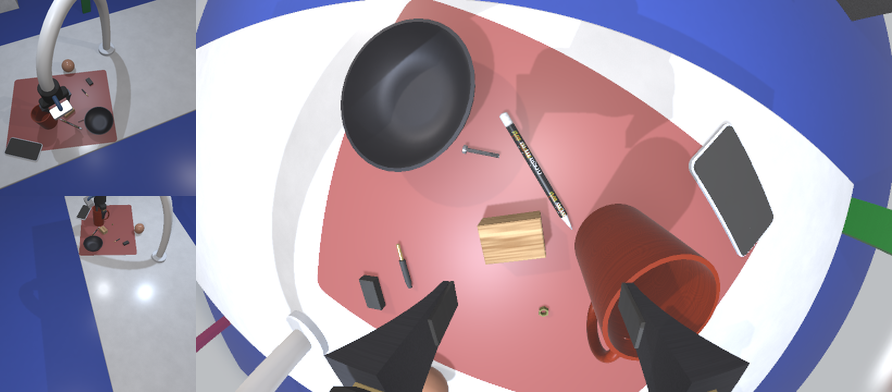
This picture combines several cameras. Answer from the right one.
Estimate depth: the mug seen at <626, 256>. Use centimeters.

Estimated at 14.2 centimeters.

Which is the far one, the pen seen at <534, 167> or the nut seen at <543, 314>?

Looks like the nut.

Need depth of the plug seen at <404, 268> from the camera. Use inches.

9.2 inches.

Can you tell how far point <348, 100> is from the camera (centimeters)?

The camera is 17.5 centimeters from point <348, 100>.

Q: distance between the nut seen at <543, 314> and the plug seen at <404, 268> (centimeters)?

Straight line: 15.2 centimeters.

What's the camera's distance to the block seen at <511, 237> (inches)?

The depth is 8.3 inches.

